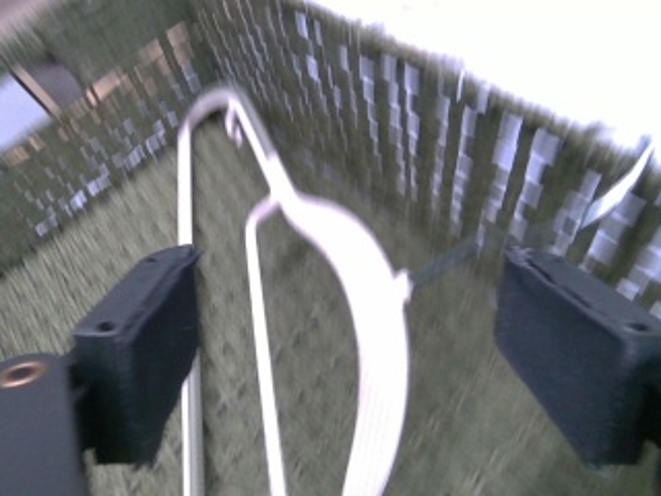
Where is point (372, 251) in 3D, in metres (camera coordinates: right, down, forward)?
(0.015, 0.001, 0.163)

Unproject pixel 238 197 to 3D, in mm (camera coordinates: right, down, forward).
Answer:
(-60, -33, 286)

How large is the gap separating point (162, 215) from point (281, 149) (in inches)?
3.57

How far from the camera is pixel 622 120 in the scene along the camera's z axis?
0.118 metres

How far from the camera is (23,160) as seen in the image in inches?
10.22

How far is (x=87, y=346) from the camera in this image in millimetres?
64

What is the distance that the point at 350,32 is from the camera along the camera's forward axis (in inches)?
6.70

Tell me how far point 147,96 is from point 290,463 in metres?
0.244

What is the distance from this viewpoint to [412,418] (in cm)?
20.3

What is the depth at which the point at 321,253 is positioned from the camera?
0.830 feet

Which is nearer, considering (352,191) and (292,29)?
(292,29)

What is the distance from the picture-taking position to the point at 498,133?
15.0 centimetres

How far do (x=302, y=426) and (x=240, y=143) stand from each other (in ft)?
0.632

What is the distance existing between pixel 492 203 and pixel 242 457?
157 mm

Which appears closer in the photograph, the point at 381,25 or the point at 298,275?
the point at 381,25

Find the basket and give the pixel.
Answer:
(453,358)

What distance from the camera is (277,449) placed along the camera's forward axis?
0.204m

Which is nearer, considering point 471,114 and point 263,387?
point 471,114
